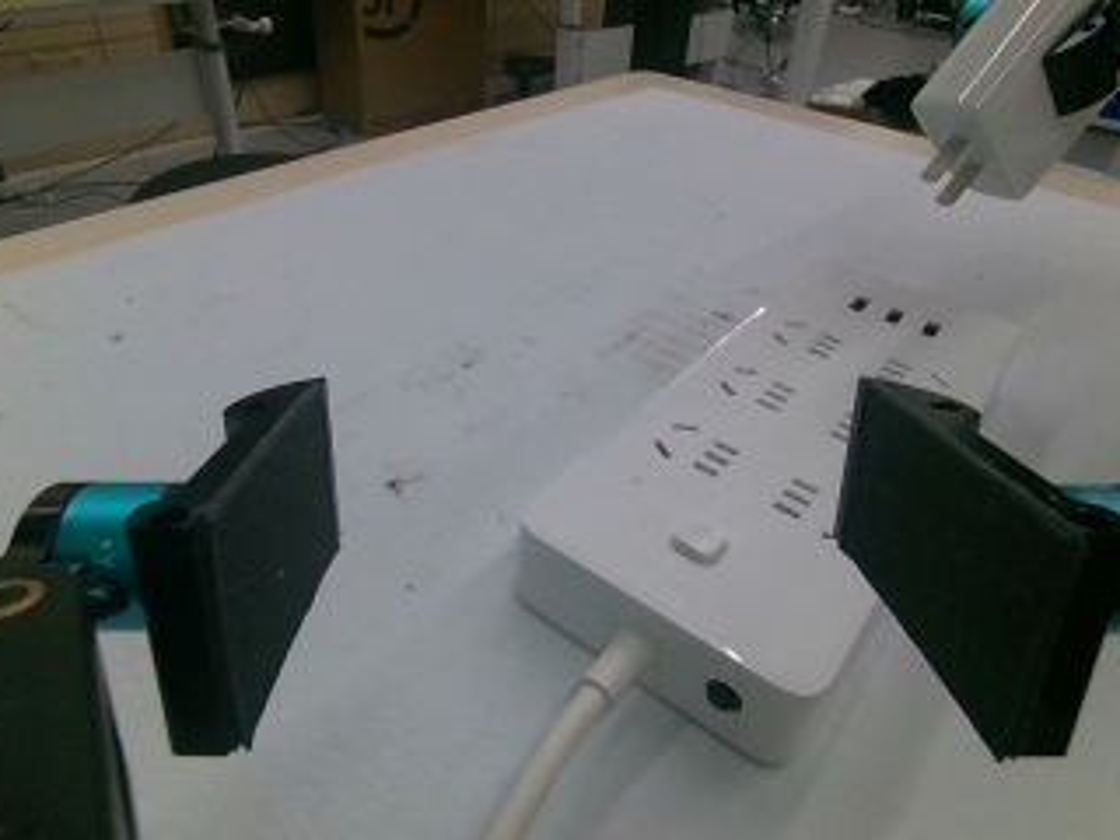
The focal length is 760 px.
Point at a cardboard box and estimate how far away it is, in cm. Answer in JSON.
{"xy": [400, 47], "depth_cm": 247.1}
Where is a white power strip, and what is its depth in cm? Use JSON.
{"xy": [677, 537], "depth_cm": 19.8}
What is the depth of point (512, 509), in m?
0.250
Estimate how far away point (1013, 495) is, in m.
0.075
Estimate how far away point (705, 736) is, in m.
0.190
